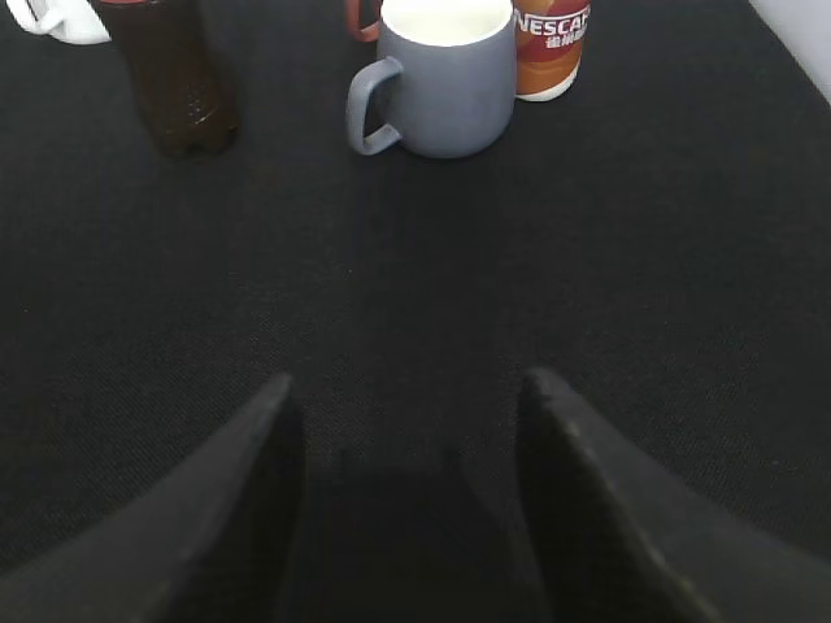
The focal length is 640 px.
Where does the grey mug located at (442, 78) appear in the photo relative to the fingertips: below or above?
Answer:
above
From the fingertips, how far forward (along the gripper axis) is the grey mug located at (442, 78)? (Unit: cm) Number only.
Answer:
25.7
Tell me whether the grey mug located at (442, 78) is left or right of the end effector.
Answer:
right
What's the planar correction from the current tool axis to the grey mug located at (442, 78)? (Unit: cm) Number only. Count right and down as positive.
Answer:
(2.1, -3.4)
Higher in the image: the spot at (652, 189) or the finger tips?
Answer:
the spot at (652, 189)
